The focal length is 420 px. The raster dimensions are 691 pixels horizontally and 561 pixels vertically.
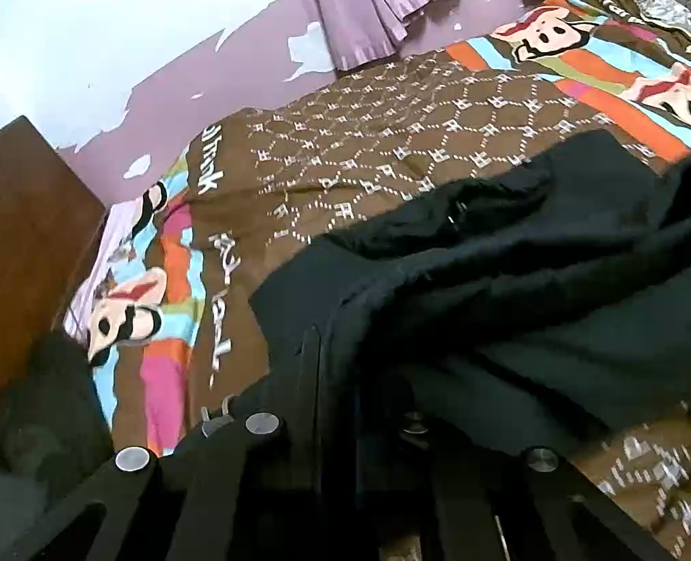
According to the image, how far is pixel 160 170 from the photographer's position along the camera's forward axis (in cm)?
130.4

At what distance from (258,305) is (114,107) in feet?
3.524

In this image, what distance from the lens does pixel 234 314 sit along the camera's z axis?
23.66 inches

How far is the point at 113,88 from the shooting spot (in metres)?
1.091

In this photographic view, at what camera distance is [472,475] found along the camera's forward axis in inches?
2.72

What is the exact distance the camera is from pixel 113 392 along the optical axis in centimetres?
58.4

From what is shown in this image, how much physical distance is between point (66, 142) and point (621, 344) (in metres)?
1.545

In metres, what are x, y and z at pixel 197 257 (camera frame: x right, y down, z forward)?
(-0.305, -0.043, 0.823)

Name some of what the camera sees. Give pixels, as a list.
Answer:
- cartoon bedspread (369, 117)
- black garment (566, 252)

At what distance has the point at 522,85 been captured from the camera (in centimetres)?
67.9

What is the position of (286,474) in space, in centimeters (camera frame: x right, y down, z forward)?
(-1.1, 3.7, 7.3)

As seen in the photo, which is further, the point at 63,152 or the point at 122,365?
the point at 63,152

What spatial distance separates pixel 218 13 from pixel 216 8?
0.019 metres

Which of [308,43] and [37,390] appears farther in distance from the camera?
[308,43]

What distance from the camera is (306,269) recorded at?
49.7 cm

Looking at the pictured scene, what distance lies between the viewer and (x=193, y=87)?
3.812ft

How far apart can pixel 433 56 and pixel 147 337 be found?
1.017 meters

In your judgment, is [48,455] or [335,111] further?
[335,111]
